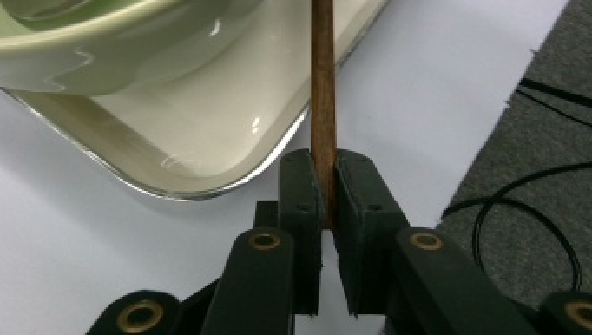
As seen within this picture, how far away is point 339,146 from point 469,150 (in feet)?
0.151

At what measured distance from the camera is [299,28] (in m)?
0.133

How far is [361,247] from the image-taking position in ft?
0.251

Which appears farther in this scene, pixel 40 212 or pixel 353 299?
pixel 40 212

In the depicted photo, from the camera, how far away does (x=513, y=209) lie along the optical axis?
784 mm

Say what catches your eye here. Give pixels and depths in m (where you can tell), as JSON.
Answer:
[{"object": "white square dish", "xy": [209, 132], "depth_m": 0.123}, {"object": "pale green bowl", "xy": [98, 45], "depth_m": 0.062}, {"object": "dark wooden chopstick", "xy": [322, 54]}]

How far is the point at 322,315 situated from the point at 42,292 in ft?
0.279

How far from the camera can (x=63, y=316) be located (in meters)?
0.112

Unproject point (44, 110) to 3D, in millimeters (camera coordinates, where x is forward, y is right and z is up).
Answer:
(108, -74, 17)

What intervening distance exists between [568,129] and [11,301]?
98.7 centimetres

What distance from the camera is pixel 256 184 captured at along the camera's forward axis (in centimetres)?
12.4

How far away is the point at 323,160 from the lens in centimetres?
9.7

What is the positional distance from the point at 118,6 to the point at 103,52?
0.208 ft

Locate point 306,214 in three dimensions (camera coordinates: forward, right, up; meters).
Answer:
(0.076, 0.002, -0.009)

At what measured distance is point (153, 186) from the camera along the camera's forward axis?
10.6 cm

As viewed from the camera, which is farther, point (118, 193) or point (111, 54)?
point (118, 193)

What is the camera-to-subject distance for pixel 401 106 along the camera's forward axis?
0.432 feet
